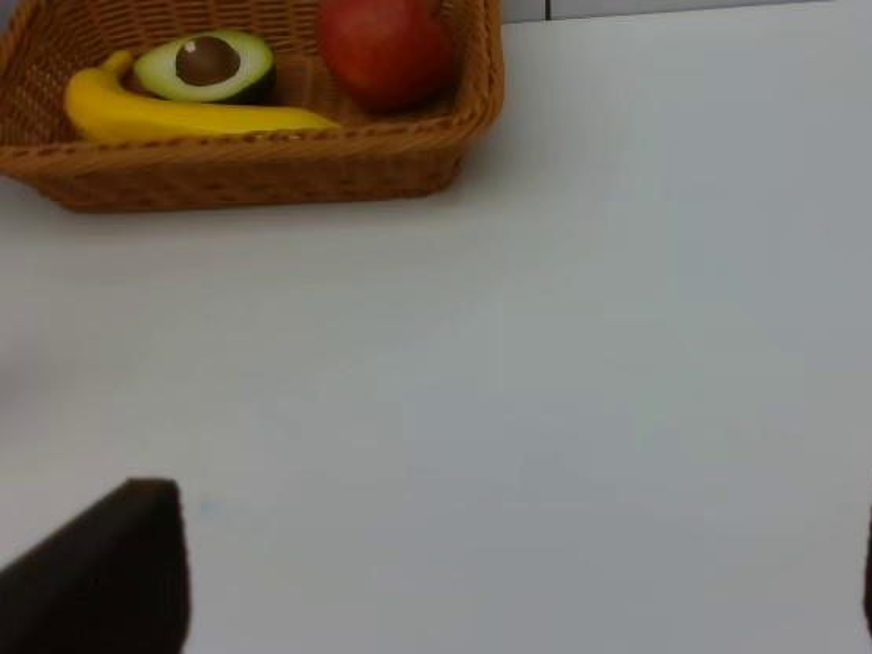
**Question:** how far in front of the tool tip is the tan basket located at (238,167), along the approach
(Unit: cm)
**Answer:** 38.6 cm

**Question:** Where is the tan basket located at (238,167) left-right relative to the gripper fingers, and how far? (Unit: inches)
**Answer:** left by 5.6 in

